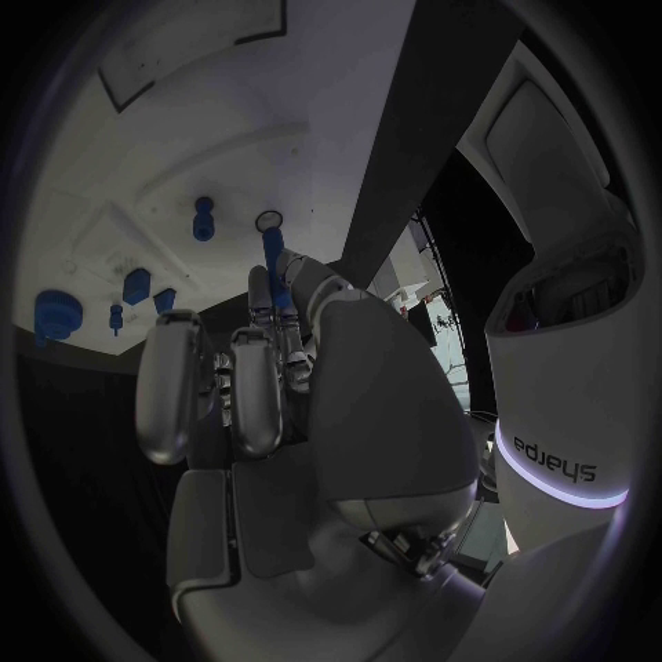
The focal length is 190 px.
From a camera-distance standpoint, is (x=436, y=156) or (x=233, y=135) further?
(x=436, y=156)

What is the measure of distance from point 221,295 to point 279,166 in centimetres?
15.5

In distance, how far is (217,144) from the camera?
0.222ft

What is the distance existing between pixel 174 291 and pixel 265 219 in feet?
0.37

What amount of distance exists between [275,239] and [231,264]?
57 millimetres

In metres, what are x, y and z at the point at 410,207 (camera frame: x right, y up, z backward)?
(0.105, 0.122, -0.198)

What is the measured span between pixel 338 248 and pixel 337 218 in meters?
0.06

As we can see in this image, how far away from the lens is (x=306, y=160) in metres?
0.10

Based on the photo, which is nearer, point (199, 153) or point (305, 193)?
point (199, 153)

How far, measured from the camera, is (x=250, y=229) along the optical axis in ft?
0.44

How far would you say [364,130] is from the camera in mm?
96

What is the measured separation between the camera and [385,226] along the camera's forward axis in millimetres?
222

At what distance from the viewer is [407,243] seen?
1651 millimetres

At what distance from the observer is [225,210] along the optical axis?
0.349 feet

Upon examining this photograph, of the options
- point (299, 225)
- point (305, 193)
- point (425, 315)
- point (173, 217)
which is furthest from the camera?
point (425, 315)

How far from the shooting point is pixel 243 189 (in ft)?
0.33

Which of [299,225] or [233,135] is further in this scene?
[299,225]

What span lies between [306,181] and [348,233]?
0.325 feet

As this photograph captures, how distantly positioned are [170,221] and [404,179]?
7.98 inches

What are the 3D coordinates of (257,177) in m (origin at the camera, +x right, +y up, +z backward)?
(-0.043, 0.077, -0.096)

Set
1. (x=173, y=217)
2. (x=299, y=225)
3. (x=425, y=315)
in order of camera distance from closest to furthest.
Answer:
(x=173, y=217) < (x=299, y=225) < (x=425, y=315)

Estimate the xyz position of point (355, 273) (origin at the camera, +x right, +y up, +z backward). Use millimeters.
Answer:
(53, 81, -325)

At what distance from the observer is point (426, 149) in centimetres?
12.2
